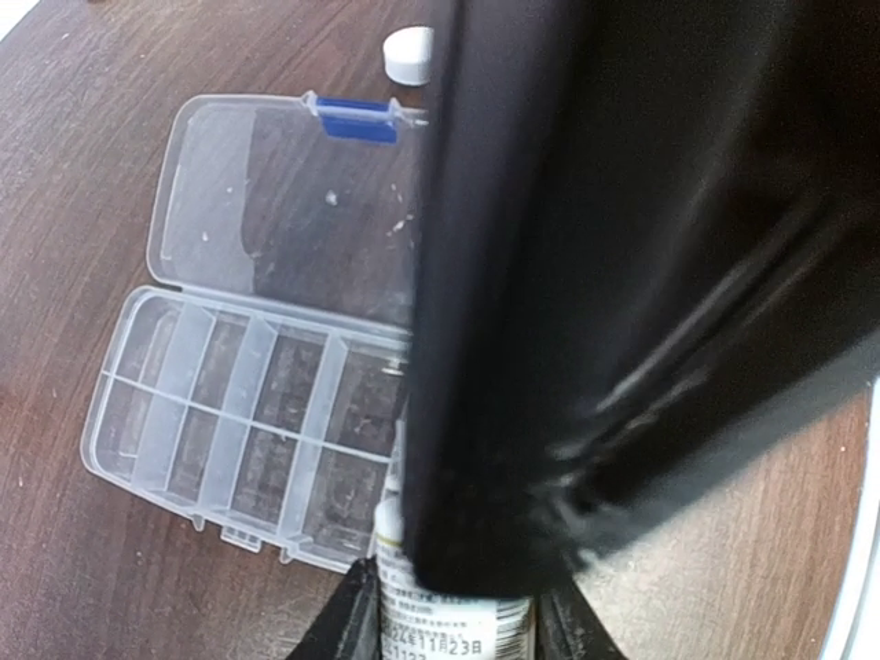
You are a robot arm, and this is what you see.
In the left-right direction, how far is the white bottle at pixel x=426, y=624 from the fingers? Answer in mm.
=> Left: 5 mm.
